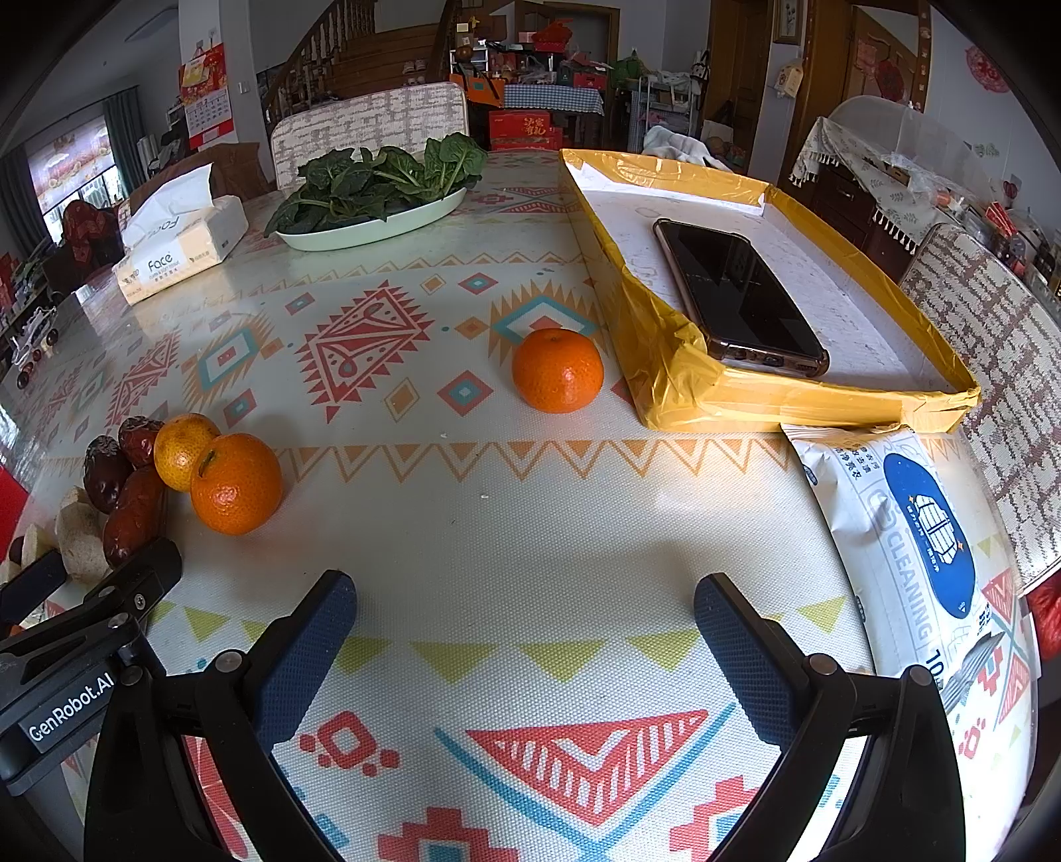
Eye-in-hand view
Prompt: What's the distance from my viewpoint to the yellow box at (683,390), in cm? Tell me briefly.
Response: Approximately 12.4cm.

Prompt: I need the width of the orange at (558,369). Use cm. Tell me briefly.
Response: Approximately 3.3cm.

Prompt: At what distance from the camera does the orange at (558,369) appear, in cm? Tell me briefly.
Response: That's 13.7cm.

